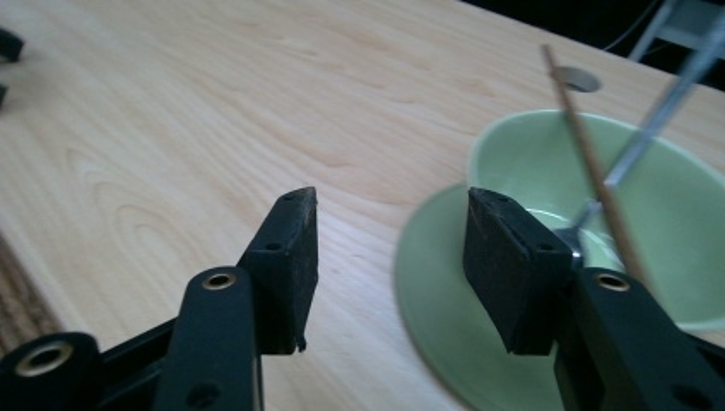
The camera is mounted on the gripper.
<question>What's the 3D distance the point at x=642, y=307 to the bowl seen at x=684, y=213? Report lengths in metres. Just the number.</question>
<answer>0.161</answer>
<question>camera to the point at x=524, y=156 distance pls
Report lengths in metres. Just the number.</question>
<answer>0.204</answer>
<question>Which is nearer in depth, the bowl seen at x=684, y=213 or the point at x=642, y=307?</question>
<answer>point at x=642, y=307</answer>
<question>Given the point at x=361, y=84 and the point at x=546, y=293, return the one closer to the camera.</question>
<answer>point at x=546, y=293</answer>
<question>does the point at x=264, y=262 sit closer to the lens than the point at x=691, y=220 does</question>
<answer>yes</answer>
<question>How far is the point at x=58, y=266 from where the picture was taken? Report lengths in metres. Just the number.</question>
<answer>0.200</answer>
<question>How far is it from the point at x=58, y=266 over to the point at x=264, y=262? Report lengths in metres. Just the number.</question>
<answer>0.194</answer>
